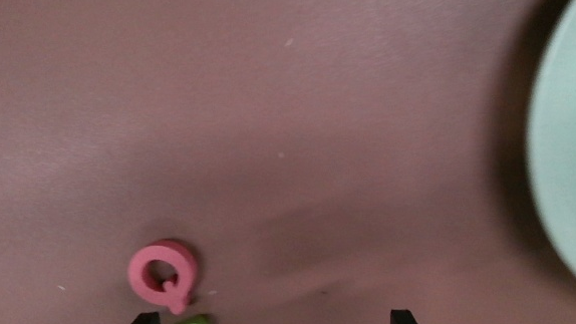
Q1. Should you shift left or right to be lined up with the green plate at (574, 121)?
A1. right

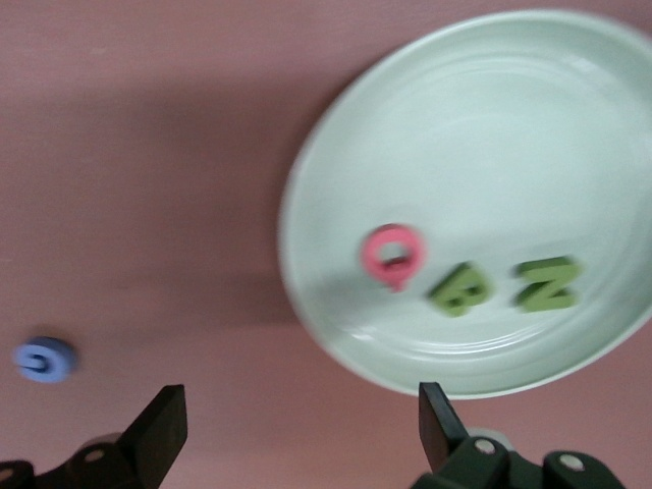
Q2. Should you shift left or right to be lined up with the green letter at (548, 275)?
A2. right

